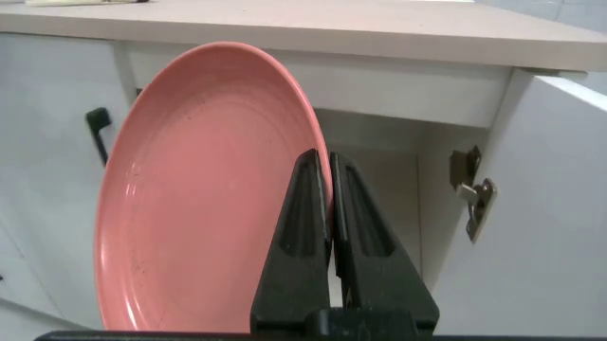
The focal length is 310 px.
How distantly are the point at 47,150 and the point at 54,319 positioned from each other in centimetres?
71.8

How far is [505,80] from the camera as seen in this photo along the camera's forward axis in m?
0.23

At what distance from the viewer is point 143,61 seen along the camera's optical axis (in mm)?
311

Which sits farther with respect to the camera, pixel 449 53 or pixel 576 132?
pixel 449 53

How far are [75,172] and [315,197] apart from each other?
46.9 cm

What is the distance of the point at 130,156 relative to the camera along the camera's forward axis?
202mm

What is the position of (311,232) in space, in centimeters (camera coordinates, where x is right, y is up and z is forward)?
(0.3, -1.8, 8.7)

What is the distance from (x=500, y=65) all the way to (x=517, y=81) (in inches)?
0.66

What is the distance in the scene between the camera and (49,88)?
0.37m

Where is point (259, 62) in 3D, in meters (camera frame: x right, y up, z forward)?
(-0.020, 0.050, 0.148)

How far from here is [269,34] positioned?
9.75 inches

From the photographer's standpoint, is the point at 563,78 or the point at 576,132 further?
the point at 563,78

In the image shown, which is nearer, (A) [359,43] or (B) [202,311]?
(B) [202,311]

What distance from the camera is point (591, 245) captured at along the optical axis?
137 mm

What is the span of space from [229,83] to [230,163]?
0.144 ft

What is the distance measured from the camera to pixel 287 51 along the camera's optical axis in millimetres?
261

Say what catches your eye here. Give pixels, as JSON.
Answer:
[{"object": "hinge", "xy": [474, 189]}]

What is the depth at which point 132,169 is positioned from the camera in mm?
203
